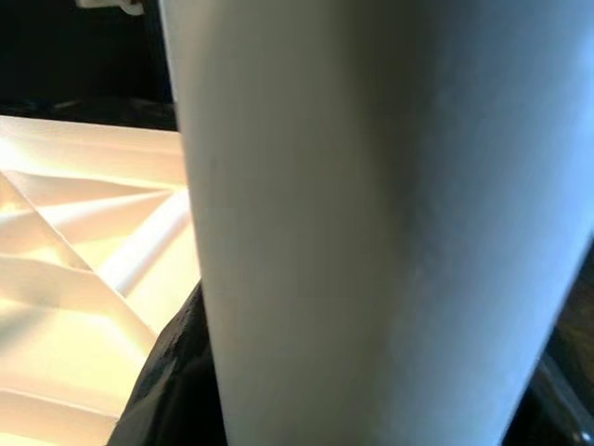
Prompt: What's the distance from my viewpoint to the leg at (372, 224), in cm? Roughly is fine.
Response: 5 cm

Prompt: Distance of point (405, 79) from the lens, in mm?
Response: 40 mm

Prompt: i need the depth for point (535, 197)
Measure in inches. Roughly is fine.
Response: 2 in

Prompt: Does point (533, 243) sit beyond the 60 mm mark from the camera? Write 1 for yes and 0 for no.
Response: 0

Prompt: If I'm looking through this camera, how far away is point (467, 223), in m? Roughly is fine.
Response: 0.05 m

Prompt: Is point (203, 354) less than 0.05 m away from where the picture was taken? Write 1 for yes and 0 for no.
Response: 0

